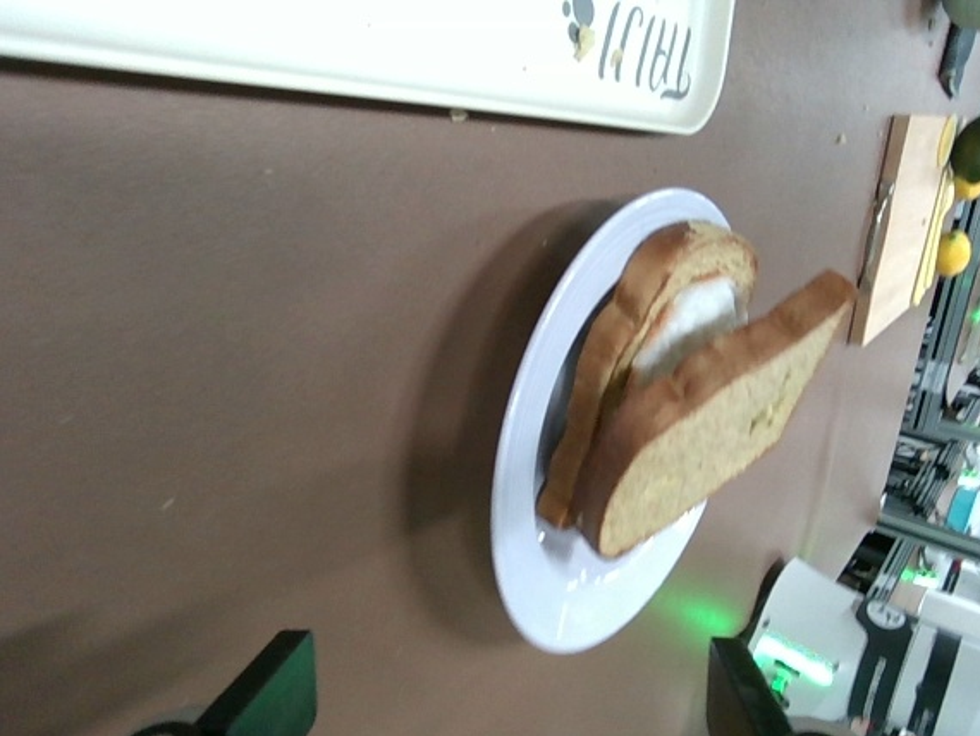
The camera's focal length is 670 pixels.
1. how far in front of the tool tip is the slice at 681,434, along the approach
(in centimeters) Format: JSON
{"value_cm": 9.9}
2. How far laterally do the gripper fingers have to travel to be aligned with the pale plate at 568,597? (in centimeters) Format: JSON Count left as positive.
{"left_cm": -1.6}
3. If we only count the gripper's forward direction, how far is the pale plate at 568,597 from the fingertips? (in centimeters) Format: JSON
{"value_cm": 14.4}
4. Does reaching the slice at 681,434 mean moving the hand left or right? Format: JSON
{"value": "right"}
